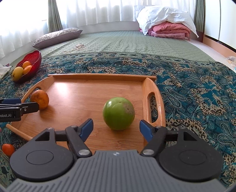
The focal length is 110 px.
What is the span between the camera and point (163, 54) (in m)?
0.555

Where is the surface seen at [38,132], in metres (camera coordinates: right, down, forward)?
(-0.173, 0.085, 0.191)

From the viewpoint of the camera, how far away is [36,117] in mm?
223

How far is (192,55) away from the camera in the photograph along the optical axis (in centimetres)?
55.7

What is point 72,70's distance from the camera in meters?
0.417

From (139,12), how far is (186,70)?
1258 mm

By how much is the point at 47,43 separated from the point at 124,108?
1387 mm

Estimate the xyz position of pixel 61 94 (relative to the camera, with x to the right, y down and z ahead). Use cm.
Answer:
(-15.9, -0.1, 29.2)

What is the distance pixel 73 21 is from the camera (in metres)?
1.353

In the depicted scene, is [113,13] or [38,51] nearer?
[38,51]

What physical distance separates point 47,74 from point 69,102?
248 mm

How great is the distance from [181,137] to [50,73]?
50.4 centimetres

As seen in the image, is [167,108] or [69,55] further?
[69,55]

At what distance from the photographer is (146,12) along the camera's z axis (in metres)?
1.007

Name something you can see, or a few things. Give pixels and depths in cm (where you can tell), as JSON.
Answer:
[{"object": "wooden stick", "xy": [19, 132]}, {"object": "patterned blanket", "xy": [191, 91], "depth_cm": 27.8}, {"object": "green fruit", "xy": [118, 113], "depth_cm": 17.3}, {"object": "small orange fruit", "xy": [8, 149]}]

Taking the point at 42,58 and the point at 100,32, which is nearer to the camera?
the point at 42,58

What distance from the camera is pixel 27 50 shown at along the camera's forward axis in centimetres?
101.2

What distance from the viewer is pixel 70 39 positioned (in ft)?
3.776
